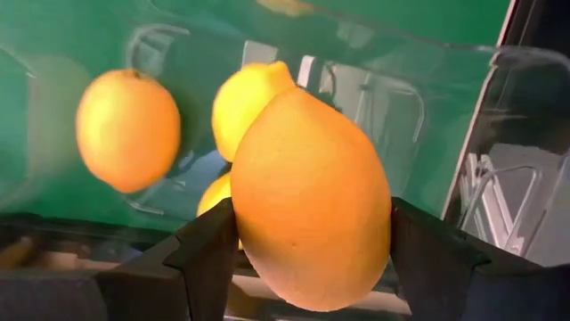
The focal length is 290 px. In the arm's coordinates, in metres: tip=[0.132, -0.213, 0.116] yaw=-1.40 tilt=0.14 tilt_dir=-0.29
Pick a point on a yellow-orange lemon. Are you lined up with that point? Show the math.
Yellow-orange lemon: pixel (312, 205)
Going straight down, the gripper lands at: (313, 213)
Gap right in the picture ≈ -0.004 m
Gap up in the picture ≈ 0.012 m
Picture right, in the arm's axes = (cos(yaw), sin(yaw)) = (cos(-1.40), sin(-1.40)) = (0.170, -0.985)
Picture up, in the arm's axes = (-sin(yaw), cos(yaw)) = (0.985, 0.170)
Move = gap right × picture right + gap up × picture up = -0.004 × (0.170, -0.985) + 0.012 × (0.985, 0.170) = (0.011, 0.006) m
New position = tip + move = (0.132, -0.213) + (0.011, 0.006) = (0.143, -0.207) m
Length of the move = √(0.011² + 0.006²) = 0.013 m
Lined up (within 0.02 m)? 0.013 < 0.02, so yes
